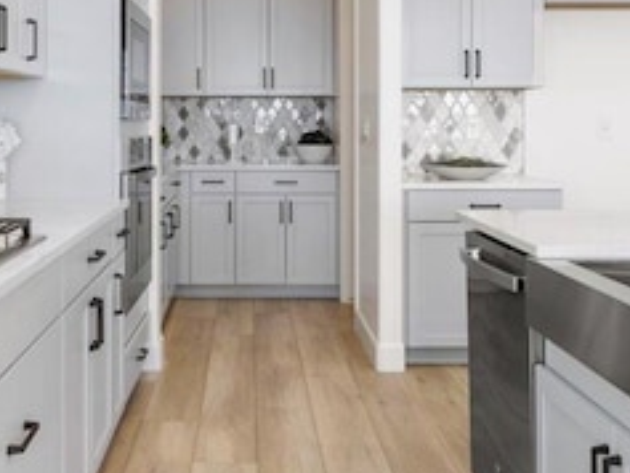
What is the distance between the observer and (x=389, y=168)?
4.21m

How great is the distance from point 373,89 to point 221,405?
5.67 feet

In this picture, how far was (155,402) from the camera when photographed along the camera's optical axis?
3677mm

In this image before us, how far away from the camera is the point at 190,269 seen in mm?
5699

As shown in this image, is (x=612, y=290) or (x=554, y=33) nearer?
(x=612, y=290)

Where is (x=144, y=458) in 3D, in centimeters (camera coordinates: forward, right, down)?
(308, -60, 76)

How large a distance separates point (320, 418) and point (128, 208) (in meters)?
1.13

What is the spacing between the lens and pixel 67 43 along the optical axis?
3174 mm

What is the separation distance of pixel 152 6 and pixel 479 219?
2262 mm

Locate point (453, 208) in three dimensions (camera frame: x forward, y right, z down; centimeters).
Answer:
(434, 67, -15)

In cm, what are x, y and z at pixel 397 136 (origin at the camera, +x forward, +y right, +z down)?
(418, 39, -49)

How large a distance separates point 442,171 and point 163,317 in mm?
1729

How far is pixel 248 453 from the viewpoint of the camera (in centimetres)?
315

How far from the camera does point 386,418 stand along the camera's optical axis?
3586 millimetres

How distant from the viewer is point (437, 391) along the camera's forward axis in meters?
3.98

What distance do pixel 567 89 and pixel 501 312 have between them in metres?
2.88

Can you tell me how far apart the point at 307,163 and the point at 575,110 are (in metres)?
1.84

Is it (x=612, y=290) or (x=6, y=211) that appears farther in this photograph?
(x=6, y=211)

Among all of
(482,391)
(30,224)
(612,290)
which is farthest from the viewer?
(482,391)

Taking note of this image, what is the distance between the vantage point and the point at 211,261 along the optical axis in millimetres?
5693

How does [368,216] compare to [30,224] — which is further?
[368,216]

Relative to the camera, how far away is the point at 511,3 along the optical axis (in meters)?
4.47

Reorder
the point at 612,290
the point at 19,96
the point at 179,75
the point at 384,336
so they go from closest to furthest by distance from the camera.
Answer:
the point at 612,290 → the point at 19,96 → the point at 384,336 → the point at 179,75
